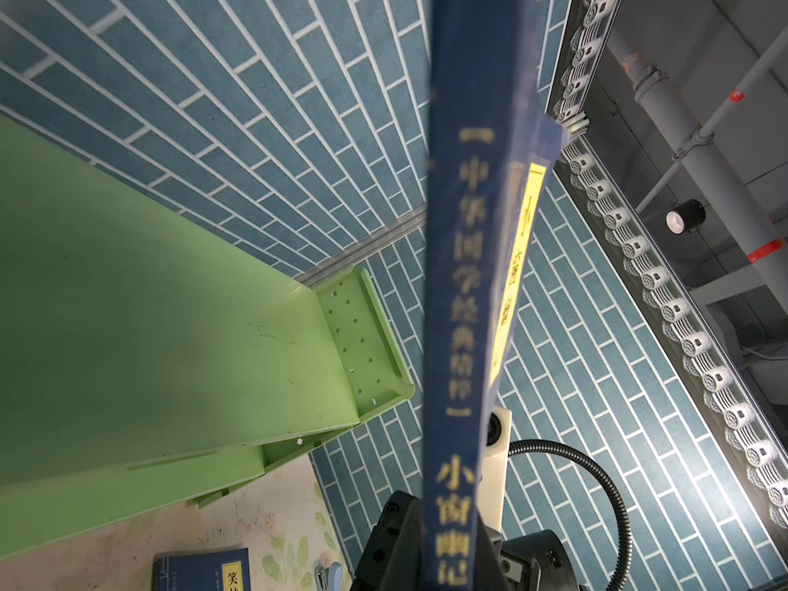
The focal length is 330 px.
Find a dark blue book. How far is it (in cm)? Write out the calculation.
Location: (218, 571)
Opposite edges: (152, 569), (248, 569)
Apparent size = 248 - 152 = 96 px
Real size ~ 12.9 cm
Distance from the camera = focal length * real size / apparent size = 330 * 12.9 / 96 = 44.3 cm
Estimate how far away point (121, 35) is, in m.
0.33
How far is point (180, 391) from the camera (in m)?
0.21
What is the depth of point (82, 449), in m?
0.15
